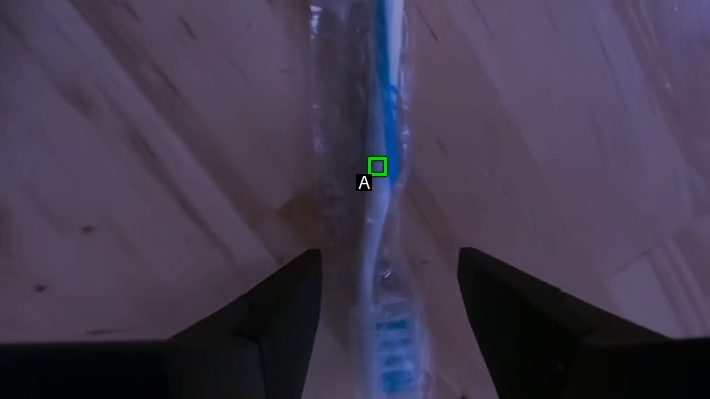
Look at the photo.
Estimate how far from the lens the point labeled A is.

10.5 cm

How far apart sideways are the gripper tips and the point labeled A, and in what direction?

0.6 cm left

